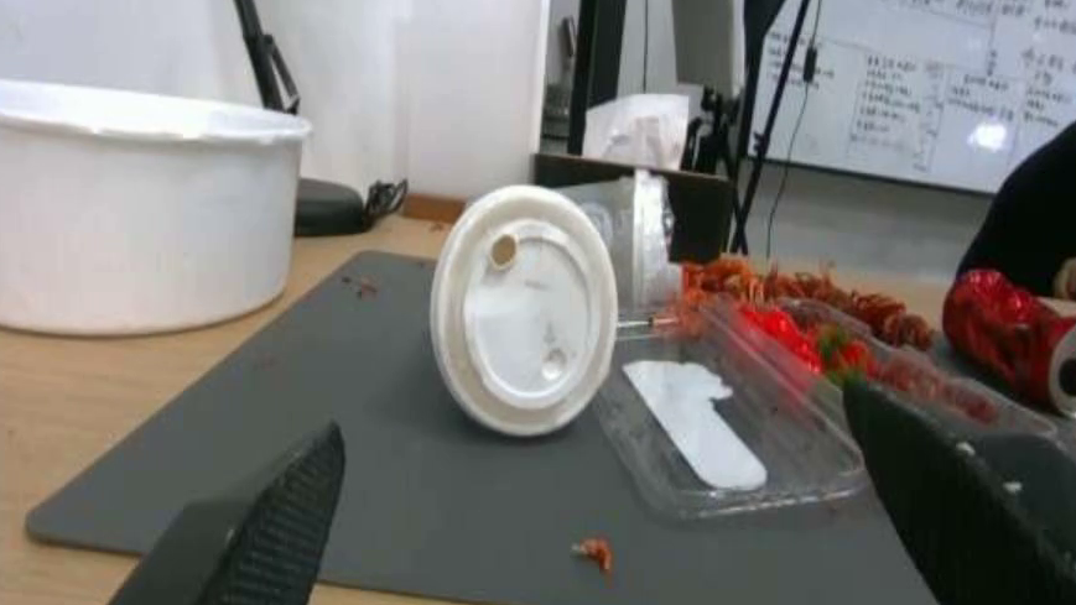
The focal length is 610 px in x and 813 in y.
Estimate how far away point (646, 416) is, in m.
0.327
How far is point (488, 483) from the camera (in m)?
0.258
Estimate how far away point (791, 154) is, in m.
2.422
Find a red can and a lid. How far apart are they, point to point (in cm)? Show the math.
Red can: at (1070, 365), depth ≈ 41.3 cm
Lid: at (525, 301), depth ≈ 27.6 cm
Difference across the image ≈ 37.6 cm
Depth difference = 41.3 - 27.6 = 13.7 cm
Straight-line distance = sqrt(difference across the image^2 + depth difference^2) = sqrt(37.6^2 + 13.7^2) = 40.0 cm
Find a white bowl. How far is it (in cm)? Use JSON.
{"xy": [108, 210], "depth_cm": 31.3}
